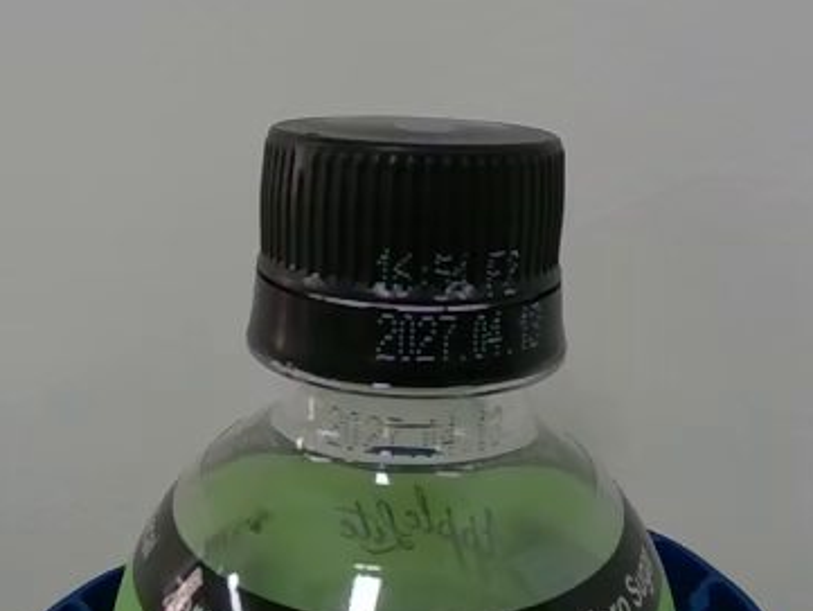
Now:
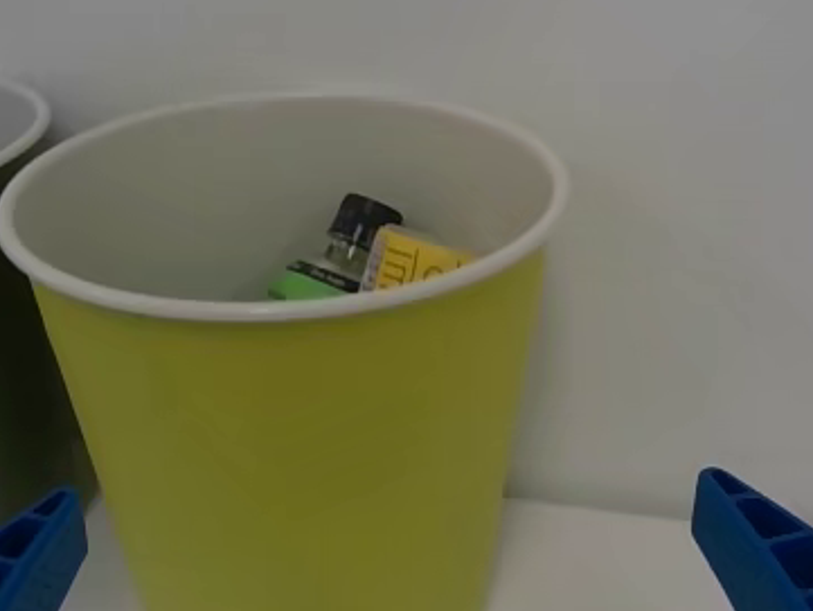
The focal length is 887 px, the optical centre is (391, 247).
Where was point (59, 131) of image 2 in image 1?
out of view
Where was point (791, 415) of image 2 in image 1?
out of view
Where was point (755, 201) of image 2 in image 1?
out of view
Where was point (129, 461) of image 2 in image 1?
out of view
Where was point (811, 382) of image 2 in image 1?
out of view
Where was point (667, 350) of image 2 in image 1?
out of view
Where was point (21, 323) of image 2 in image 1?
out of view
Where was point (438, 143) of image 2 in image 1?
out of view
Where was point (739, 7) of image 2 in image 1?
out of view
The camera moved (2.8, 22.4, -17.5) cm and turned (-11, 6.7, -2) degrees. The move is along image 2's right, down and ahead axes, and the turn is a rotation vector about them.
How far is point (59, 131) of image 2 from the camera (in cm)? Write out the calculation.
In image 1: out of view, so can't triangulate
Depth ≈ 45.9 cm
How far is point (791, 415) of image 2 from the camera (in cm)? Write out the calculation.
In image 1: out of view, so can't triangulate
Depth ≈ 45.1 cm
